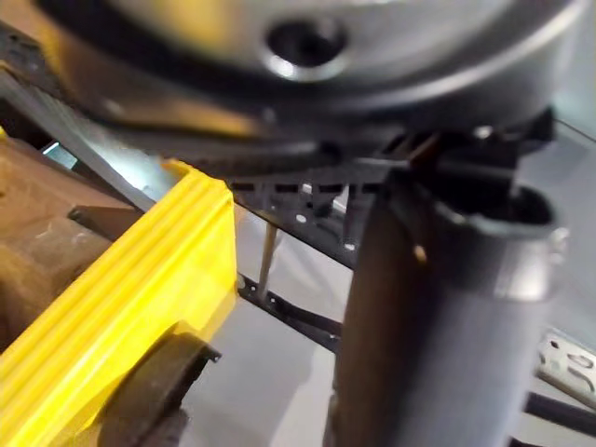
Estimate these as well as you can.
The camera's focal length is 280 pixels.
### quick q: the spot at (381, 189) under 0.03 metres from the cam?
Nope.

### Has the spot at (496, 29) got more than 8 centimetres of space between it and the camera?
Nope.

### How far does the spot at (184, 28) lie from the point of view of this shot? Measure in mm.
41 millimetres.

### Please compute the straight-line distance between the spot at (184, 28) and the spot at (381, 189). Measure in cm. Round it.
4 centimetres.

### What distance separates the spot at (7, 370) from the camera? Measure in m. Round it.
0.19 metres.

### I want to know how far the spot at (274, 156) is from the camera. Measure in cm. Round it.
6 centimetres.

